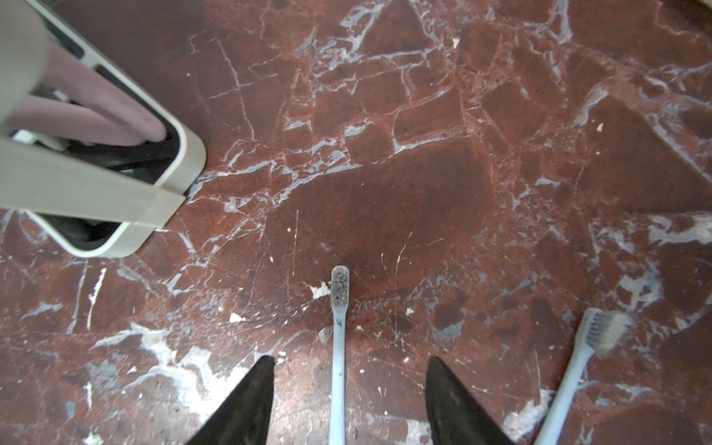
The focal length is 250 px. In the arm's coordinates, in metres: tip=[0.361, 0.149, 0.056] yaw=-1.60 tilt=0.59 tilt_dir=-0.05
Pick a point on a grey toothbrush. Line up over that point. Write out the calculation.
Grey toothbrush: pixel (339, 272)
Where the gripper would land: (347, 332)
Gap right in the picture ~ -0.005 m
Gap up in the picture ~ 0.031 m
Picture right, in the arm's axes = (cos(yaw), sin(yaw)) = (cos(-1.60), sin(-1.60)) = (-0.029, -1.000)
Picture up, in the arm's axes = (-sin(yaw), cos(yaw)) = (1.000, -0.029)
Move = gap right * picture right + gap up * picture up = -0.005 * (-0.029, -1.000) + 0.031 * (1.000, -0.029) = (0.031, 0.004) m
Target = tip + move = (0.361, 0.149) + (0.031, 0.004) = (0.392, 0.153) m
Length of the move = sqrt(0.031**2 + 0.004**2) = 0.031 m
Lined up before moving (within 0.02 m)? 0.031 >= 0.02, so no
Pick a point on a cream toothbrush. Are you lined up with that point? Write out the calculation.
Cream toothbrush: pixel (602, 328)
Where the gripper would land: (347, 332)
Gap right in the picture ~ 0.137 m
Gap up in the picture ~ 0.005 m
Picture right, in the arm's axes = (cos(yaw), sin(yaw)) = (cos(-1.60), sin(-1.60)) = (-0.029, -1.000)
Picture up, in the arm's axes = (-sin(yaw), cos(yaw)) = (1.000, -0.029)
Move = gap right * picture right + gap up * picture up = 0.137 * (-0.029, -1.000) + 0.005 * (1.000, -0.029) = (0.001, -0.137) m
Target = tip + move = (0.361, 0.149) + (0.001, -0.137) = (0.362, 0.012) m
Length of the move = sqrt(0.001**2 + (-0.137)**2) = 0.137 m
Lined up (within 0.02 m)? 0.137 >= 0.02, so no
